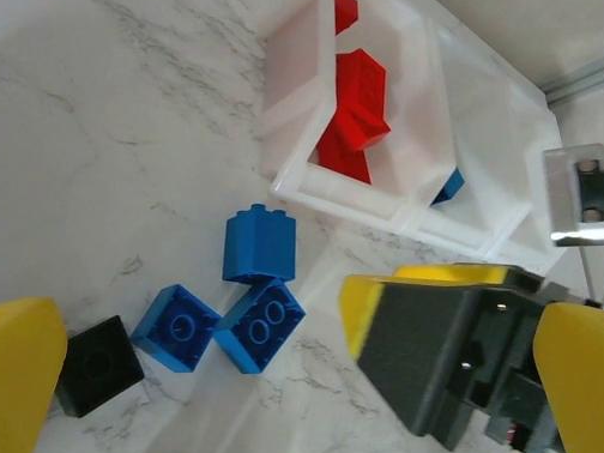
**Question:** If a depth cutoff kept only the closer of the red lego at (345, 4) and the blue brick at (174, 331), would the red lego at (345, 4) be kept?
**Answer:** No

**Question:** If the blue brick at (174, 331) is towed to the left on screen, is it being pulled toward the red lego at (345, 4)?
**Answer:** No

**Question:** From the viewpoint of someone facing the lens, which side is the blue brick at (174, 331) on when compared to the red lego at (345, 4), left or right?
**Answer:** Right

